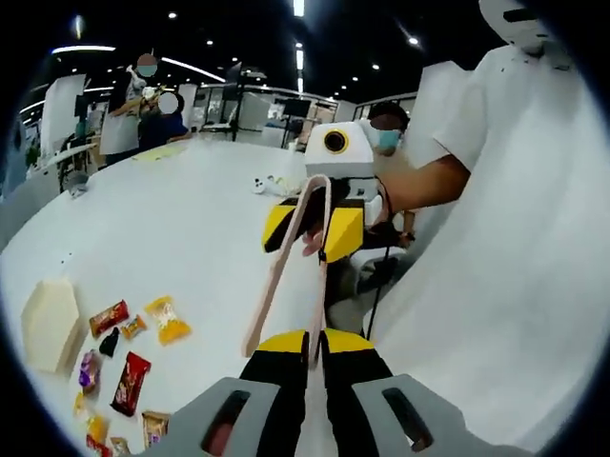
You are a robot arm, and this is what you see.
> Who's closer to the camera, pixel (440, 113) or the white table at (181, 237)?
The white table at (181, 237).
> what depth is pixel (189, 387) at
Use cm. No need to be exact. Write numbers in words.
Sixteen centimetres.
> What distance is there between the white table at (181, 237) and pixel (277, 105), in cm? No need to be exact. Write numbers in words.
Six hundred sixteen centimetres.
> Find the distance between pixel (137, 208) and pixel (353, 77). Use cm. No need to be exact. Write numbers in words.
Five hundred forty-eight centimetres.
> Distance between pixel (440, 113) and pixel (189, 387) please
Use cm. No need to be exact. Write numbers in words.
Two hundred eighty-five centimetres.
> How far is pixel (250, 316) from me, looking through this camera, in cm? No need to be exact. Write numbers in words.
Twenty-eight centimetres.
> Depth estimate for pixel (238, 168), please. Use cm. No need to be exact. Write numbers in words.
Ninety centimetres.
